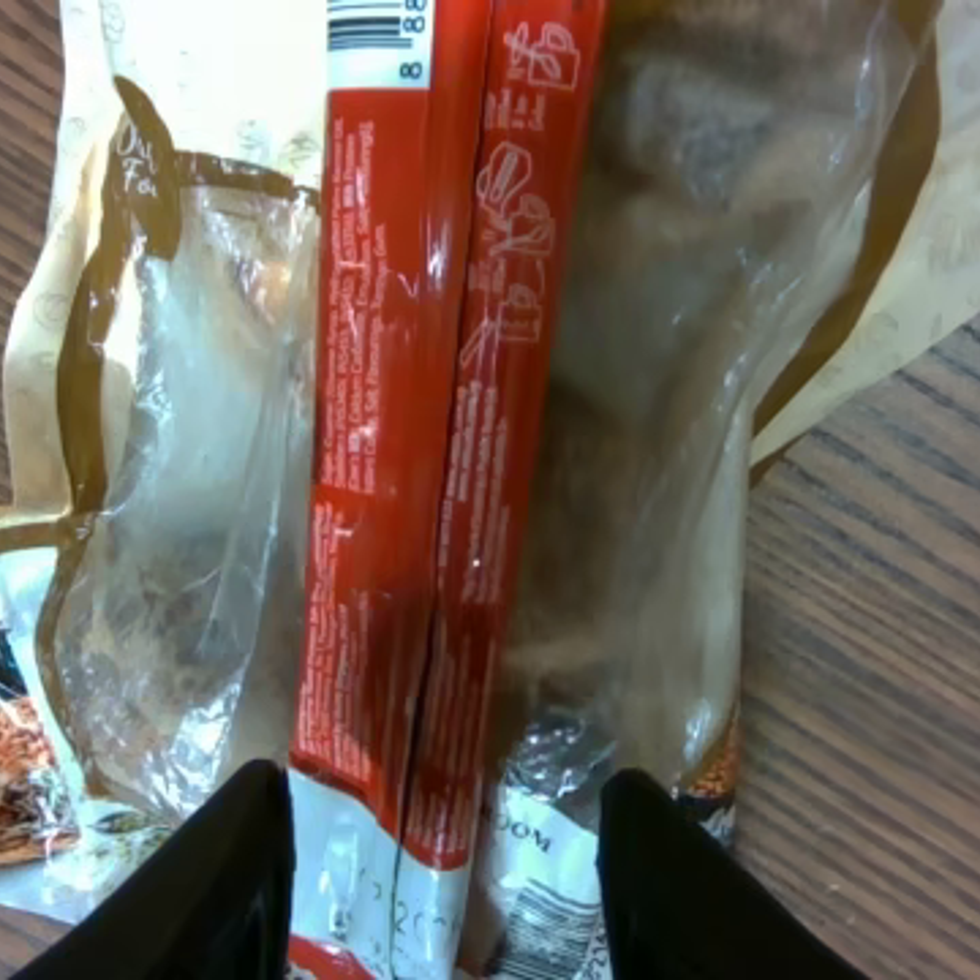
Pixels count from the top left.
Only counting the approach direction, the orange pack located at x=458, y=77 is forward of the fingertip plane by 0.8 inches.
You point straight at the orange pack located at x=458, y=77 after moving 0.0 inches right and 2.8 inches up.
